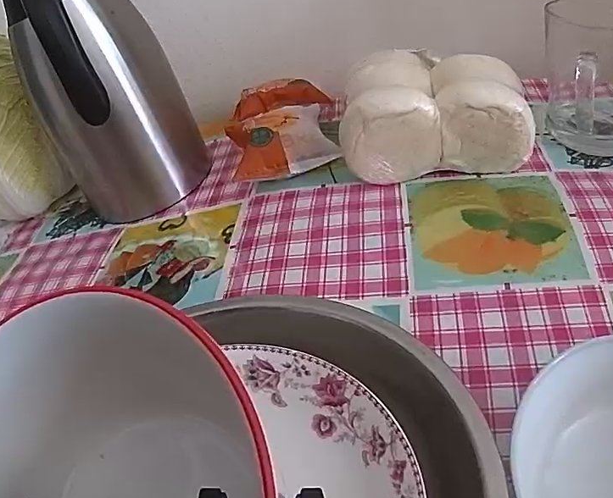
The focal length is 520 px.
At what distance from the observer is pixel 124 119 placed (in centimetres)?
41.1

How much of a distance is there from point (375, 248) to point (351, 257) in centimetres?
1.7

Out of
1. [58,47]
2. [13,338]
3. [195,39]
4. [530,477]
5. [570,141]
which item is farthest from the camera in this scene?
[195,39]

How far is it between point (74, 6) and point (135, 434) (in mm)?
345

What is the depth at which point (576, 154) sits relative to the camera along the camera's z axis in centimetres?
39.5

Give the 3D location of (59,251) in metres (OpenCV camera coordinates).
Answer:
(-0.234, -0.006, 0.460)

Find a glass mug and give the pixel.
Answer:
(589,75)

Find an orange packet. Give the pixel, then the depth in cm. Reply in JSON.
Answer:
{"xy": [279, 124], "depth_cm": 43.1}

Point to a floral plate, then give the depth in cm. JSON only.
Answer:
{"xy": [339, 440], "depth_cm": 20.9}

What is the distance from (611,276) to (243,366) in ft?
0.765

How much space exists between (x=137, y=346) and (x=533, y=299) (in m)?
0.239

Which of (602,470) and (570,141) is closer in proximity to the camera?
(602,470)

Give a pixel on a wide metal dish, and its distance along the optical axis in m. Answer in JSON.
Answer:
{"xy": [458, 431], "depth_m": 0.179}

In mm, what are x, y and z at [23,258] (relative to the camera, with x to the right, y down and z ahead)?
(-284, -2, 473)

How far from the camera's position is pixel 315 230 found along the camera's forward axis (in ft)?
1.236

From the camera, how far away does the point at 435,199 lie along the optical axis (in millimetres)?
373

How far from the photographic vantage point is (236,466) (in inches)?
5.51

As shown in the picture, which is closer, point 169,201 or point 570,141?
point 570,141

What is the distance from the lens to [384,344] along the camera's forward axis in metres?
0.221

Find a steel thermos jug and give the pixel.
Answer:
(103,75)

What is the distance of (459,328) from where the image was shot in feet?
0.945

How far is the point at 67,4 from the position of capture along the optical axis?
1.135 feet
